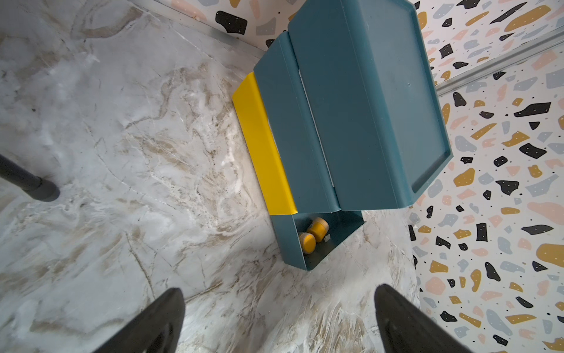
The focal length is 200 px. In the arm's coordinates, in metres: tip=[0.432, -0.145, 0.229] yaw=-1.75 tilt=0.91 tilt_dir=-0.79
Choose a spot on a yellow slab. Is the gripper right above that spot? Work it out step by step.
Yellow slab: at (247, 101)
Spot straight below the gripper: (183, 257)
Gap right in the picture ≈ 0.056 m
Gap up in the picture ≈ 0.211 m
Picture right, in the arm's axes = (cos(yaw), sin(yaw)) = (cos(-1.75), sin(-1.75)) = (-0.178, -0.984)
Picture up, in the arm's axes = (-sin(yaw), cos(yaw)) = (0.984, -0.178)
Move = gap right × picture right + gap up × picture up = 0.056 × (-0.178, -0.984) + 0.211 × (0.984, -0.178) = (0.198, -0.093) m
Goal = tip + move = (0.432, -0.145) + (0.198, -0.093) = (0.630, -0.238) m
Distance to move = √(0.198² + (-0.093)²) = 0.219 m
Lined up (within 0.02 m)? 0.219 ≥ 0.02, so no
